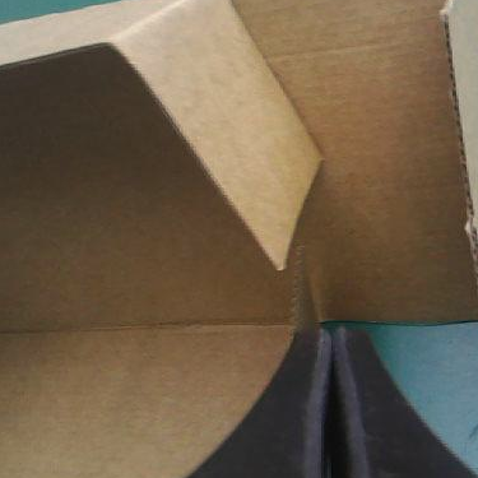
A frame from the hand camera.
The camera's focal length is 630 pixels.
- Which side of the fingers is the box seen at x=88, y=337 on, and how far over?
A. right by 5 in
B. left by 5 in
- B
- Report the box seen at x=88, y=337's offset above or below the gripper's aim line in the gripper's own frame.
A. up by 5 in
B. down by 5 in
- B
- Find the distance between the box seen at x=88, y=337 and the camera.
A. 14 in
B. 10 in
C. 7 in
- A
